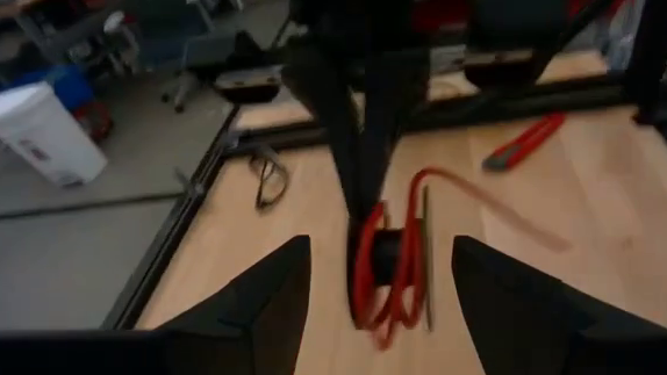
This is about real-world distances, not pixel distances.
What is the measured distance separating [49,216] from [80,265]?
684mm

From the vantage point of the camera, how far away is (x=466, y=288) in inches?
3.67

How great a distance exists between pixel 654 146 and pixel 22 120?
9.164 feet

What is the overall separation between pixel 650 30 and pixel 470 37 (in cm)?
49.3

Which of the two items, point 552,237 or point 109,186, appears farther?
point 109,186

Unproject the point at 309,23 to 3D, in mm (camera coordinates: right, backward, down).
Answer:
(-11, -183, -80)

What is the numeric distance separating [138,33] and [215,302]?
347.6 centimetres

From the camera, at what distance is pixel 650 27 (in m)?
0.477

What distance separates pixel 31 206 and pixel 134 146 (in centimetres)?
71.7

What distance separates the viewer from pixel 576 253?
409 mm

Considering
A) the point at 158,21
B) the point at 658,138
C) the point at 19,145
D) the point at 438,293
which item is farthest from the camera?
the point at 158,21

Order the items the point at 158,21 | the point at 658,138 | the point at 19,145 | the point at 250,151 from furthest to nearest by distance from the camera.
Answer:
the point at 158,21, the point at 19,145, the point at 250,151, the point at 658,138

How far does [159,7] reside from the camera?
2.844 m

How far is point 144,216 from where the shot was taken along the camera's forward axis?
2060mm

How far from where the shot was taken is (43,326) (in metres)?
1.674

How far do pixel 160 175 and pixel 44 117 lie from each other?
73.5 cm

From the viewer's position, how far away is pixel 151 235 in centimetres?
192.5

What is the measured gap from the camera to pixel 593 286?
1.243 ft

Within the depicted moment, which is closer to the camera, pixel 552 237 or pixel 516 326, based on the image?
pixel 516 326

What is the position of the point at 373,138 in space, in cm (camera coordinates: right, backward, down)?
(1.9, -17.5, -2.3)

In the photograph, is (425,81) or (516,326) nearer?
(516,326)

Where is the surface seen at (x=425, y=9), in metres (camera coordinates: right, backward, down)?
(0.446, -1.791, -0.857)

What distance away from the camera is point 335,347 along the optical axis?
0.417 metres
